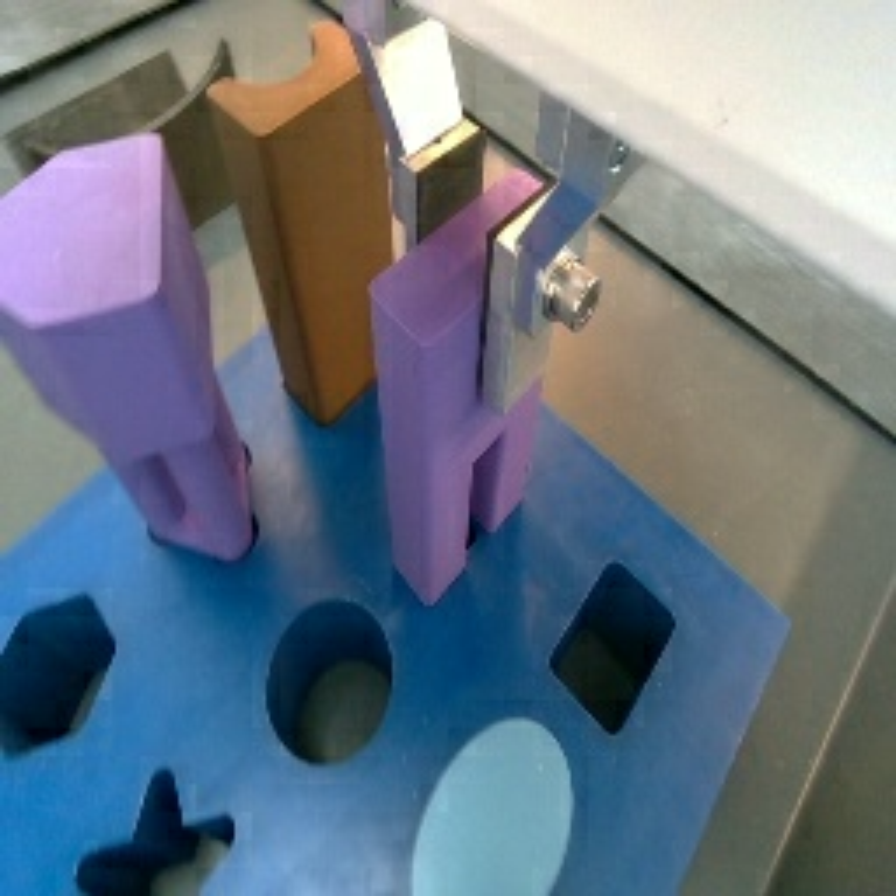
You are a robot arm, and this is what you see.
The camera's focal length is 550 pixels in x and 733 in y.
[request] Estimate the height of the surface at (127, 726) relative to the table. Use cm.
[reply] 4.9 cm.
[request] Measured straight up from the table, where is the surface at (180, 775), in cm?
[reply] 4.9 cm.
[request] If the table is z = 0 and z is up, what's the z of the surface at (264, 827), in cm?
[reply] 4.9 cm.
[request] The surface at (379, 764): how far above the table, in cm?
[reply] 4.9 cm.
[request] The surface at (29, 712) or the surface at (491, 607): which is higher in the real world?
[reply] The surface at (491, 607).
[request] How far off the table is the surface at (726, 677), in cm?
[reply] 4.8 cm.
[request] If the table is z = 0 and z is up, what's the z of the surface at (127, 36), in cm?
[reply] 0.0 cm.
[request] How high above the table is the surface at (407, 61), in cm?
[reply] 17.1 cm.
